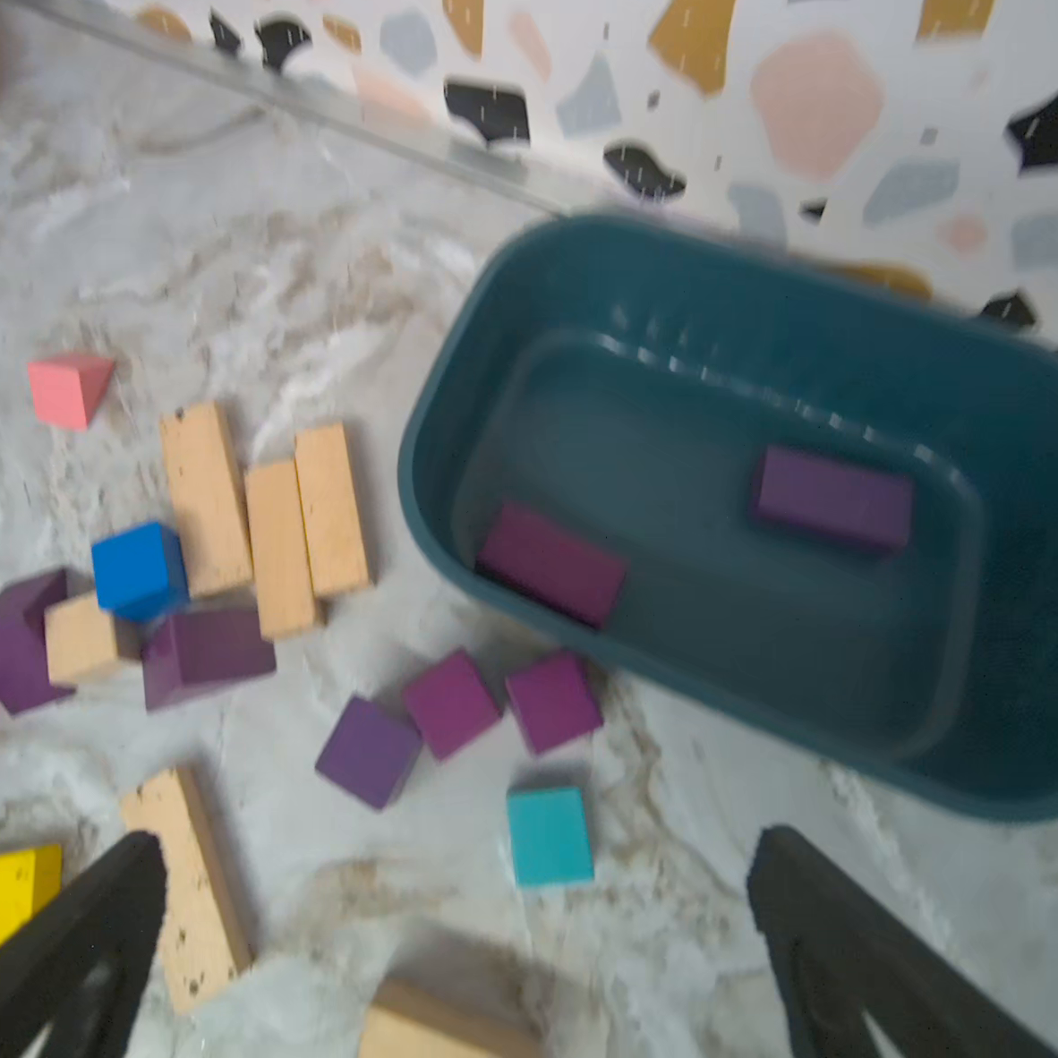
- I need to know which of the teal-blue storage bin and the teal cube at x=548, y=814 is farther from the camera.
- The teal-blue storage bin.
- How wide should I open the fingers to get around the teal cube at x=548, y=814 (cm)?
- Roughly 2.8 centimetres.
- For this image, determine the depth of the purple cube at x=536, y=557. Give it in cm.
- Roughly 25.3 centimetres.
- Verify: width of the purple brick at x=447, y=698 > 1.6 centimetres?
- Yes.
